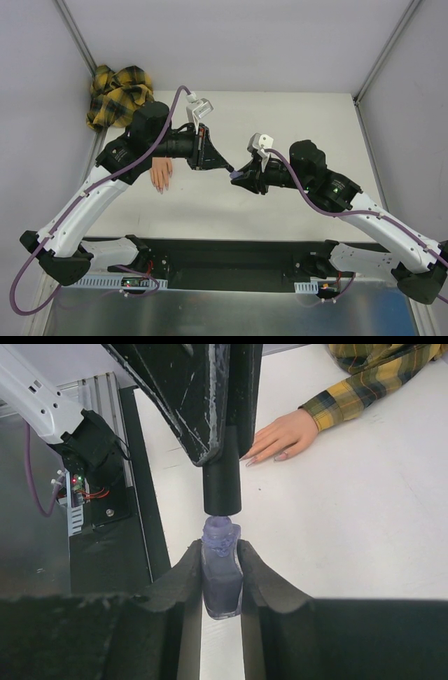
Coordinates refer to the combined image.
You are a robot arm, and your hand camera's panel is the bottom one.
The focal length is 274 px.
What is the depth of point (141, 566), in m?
0.45
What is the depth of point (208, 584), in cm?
11.6
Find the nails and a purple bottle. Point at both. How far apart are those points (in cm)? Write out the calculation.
Nails: at (281, 457), depth ~ 51.4 cm
Purple bottle: at (222, 592), depth ~ 11.5 cm
Difference in the image plane ~ 17.9 cm
Depth difference = 51.4 - 11.5 = 39.9 cm
Distance = sqrt(difference in the image plane**2 + depth difference**2) = sqrt(17.9**2 + 39.9**2) = 43.7 cm
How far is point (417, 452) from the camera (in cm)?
51.4
